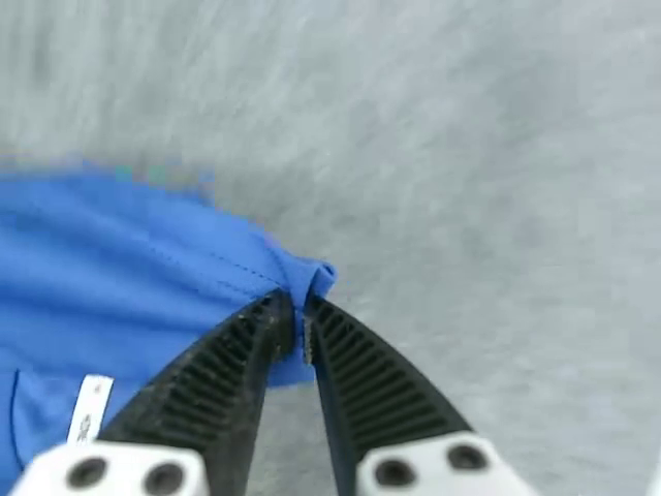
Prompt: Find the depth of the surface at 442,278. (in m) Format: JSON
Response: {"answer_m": 0.236}

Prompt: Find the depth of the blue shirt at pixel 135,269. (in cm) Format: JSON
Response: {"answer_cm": 16.8}

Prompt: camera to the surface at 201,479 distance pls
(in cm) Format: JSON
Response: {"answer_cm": 7.3}

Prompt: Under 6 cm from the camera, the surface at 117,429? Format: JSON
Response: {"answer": false}

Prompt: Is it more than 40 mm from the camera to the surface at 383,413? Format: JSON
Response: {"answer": true}

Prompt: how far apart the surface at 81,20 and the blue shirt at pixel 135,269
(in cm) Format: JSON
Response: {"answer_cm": 9.2}

